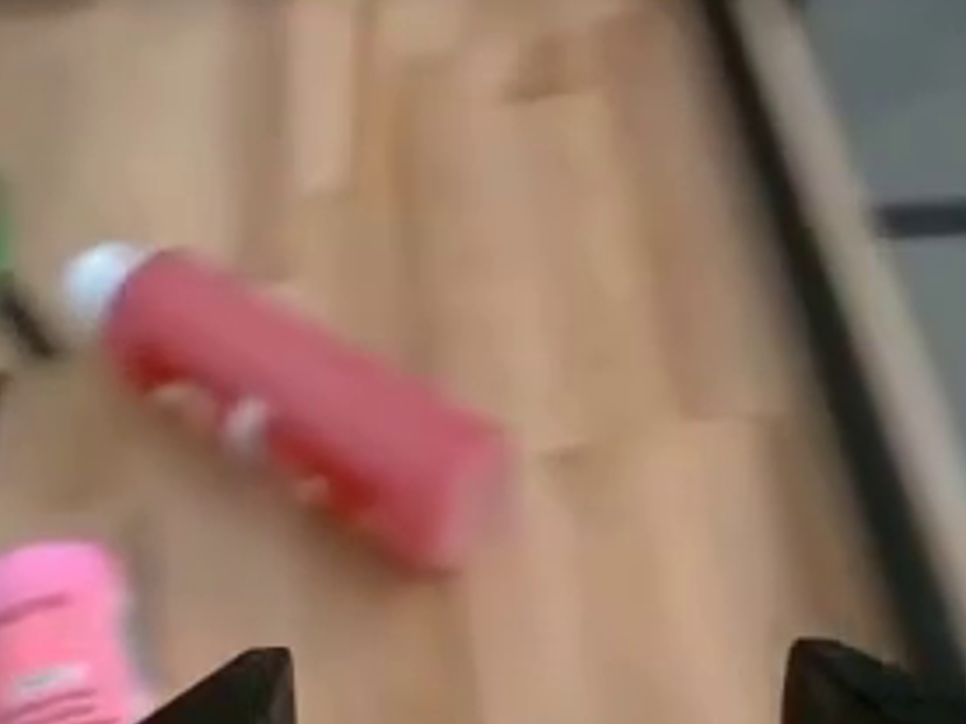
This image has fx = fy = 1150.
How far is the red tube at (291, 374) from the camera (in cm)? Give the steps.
True size ≈ 4.8 cm
Endpoints: (240, 452), (323, 327)
Apparent size = √((323 − 240)² + (452 − 327)²) = 150 px
Depth = focal length × true size / apparent size = 1150 × 4.8 / 150 = 36.8 cm
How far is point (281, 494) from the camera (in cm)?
38.9
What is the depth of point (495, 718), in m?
0.346
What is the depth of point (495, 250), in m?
0.450
